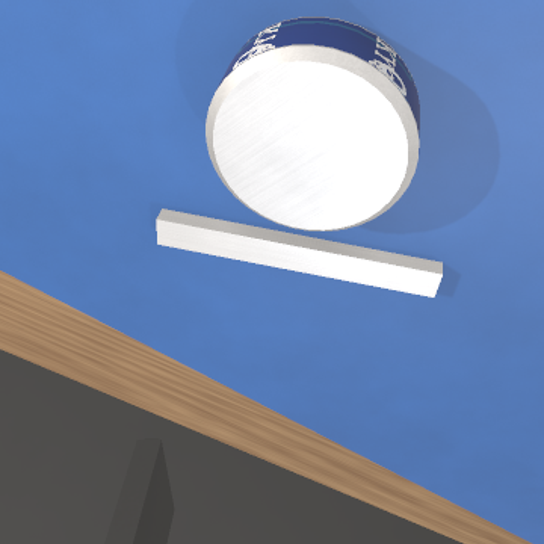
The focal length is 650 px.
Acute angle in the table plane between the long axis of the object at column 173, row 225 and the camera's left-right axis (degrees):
5
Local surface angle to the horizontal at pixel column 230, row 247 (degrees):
0
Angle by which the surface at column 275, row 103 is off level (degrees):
0
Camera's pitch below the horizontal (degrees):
46
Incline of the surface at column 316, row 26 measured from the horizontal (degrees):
90
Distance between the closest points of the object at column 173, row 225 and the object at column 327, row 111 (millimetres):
30
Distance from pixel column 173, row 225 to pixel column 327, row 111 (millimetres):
119
